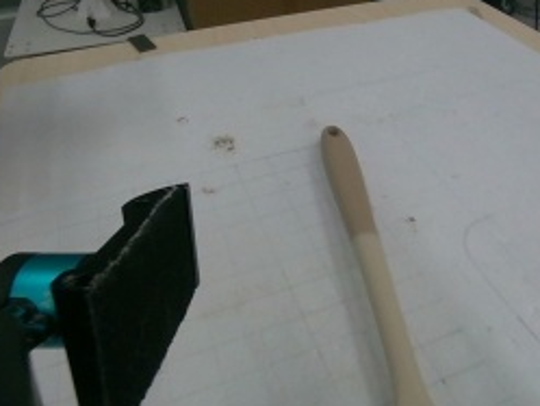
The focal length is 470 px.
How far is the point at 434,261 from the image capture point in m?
0.266

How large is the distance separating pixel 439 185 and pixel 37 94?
1.187 feet

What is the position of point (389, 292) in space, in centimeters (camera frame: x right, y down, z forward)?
(6.2, 4.6, 24.0)

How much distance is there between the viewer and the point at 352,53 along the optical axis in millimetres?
473

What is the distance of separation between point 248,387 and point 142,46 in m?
0.421

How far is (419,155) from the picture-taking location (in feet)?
1.117

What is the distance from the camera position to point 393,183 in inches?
12.57

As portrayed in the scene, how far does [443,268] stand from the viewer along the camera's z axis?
26.2 centimetres

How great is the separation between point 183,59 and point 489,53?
1.020 feet

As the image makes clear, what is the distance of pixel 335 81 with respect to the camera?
432mm

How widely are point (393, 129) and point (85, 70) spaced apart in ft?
1.015

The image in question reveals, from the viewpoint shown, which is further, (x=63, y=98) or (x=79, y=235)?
(x=63, y=98)

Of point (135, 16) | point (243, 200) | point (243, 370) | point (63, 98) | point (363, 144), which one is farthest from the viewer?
point (135, 16)

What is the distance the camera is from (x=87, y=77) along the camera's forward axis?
1.538 feet

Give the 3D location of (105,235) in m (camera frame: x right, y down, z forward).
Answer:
(-0.100, 0.020, 0.305)

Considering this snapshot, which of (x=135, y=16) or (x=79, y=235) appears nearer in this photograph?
(x=79, y=235)

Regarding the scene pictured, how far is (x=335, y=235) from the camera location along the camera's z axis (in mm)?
287

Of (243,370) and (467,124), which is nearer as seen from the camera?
(243,370)

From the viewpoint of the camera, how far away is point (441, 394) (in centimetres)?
20.9

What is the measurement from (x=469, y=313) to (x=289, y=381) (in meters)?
0.100

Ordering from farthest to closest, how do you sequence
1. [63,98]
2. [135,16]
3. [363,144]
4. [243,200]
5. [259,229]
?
[135,16], [63,98], [363,144], [243,200], [259,229]

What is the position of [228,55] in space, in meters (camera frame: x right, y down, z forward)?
(-0.041, -0.151, 0.486)

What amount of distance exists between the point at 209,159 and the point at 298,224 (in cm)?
9.6
